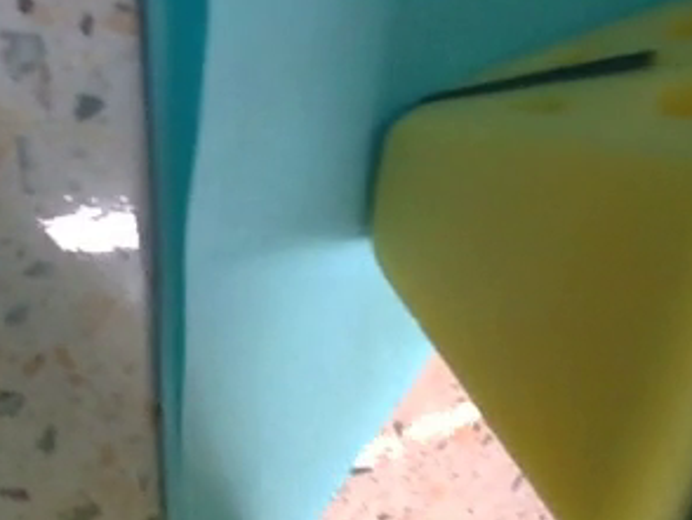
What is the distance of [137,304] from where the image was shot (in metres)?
0.074

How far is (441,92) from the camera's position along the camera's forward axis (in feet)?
0.279

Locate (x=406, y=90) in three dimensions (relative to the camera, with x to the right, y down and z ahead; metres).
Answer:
(0.005, -0.015, 0.083)

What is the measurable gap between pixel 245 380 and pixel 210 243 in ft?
0.052

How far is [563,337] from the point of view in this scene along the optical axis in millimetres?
68

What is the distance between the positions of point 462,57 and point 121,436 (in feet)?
0.152

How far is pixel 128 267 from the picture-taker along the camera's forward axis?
0.072 m

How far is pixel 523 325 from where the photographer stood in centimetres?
7.1

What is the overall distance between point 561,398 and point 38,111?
1.70 inches

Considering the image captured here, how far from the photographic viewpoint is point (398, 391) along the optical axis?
10.2 centimetres

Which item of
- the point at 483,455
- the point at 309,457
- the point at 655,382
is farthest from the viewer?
the point at 483,455

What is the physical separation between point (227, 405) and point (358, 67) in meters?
0.033

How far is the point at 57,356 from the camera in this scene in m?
0.071

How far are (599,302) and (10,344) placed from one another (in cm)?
4.3

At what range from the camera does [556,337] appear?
0.226 feet

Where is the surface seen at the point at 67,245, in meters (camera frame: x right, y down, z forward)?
(-0.021, -0.001, 0.068)

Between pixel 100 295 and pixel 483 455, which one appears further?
pixel 483 455

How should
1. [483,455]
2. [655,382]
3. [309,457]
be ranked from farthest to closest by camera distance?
[483,455] → [309,457] → [655,382]

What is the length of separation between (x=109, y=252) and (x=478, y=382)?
32 mm

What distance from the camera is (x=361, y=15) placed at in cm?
7.7

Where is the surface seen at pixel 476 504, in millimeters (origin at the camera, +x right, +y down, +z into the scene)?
(18, 33, 126)

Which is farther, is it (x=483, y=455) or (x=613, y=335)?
(x=483, y=455)

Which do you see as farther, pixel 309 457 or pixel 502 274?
pixel 309 457
